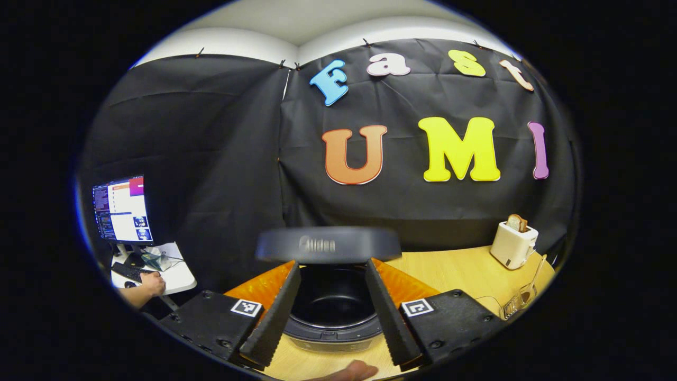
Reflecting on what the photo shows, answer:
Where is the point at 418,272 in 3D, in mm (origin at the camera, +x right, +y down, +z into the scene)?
(274, 311, 458)

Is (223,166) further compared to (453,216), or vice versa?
(223,166)

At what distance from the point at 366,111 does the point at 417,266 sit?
29.90 inches

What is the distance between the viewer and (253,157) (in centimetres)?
78.5

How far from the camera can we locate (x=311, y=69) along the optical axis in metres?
0.790

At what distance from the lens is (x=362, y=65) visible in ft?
2.089

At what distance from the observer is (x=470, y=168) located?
0.477 meters

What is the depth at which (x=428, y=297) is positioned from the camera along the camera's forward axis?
0.066 metres

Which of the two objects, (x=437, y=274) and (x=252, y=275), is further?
(x=252, y=275)

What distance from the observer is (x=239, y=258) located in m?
0.732

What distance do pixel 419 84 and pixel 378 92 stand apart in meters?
0.199

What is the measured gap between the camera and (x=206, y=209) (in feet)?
2.021

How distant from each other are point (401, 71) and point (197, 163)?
42.00 inches

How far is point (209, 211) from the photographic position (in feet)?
2.054

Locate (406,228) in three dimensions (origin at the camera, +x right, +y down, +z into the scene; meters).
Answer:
(0.280, 0.171, 0.627)

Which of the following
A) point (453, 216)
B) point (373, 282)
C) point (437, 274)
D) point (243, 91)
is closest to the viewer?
point (373, 282)

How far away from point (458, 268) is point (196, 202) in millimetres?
1123

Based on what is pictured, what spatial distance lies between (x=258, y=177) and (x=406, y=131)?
0.755 metres

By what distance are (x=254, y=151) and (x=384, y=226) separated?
76.3cm

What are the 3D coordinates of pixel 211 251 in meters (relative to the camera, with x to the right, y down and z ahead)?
(-0.640, 0.342, 0.623)

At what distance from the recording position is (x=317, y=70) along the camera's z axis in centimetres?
76.7

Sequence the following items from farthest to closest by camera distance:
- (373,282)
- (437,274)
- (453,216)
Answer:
1. (453,216)
2. (437,274)
3. (373,282)
